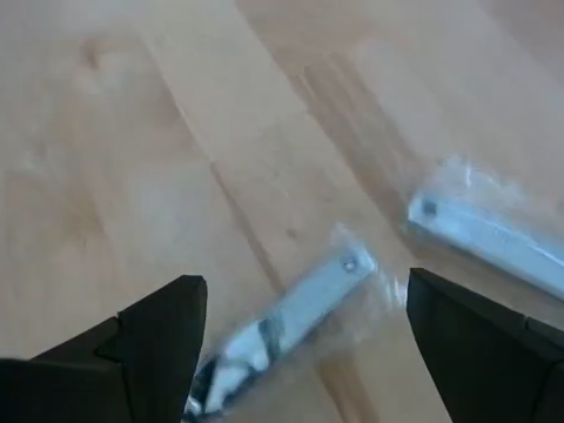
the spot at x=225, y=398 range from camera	114 mm.
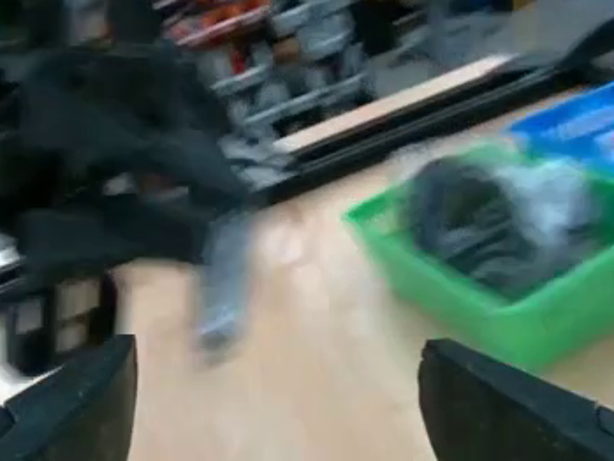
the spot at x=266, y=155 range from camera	587 mm.
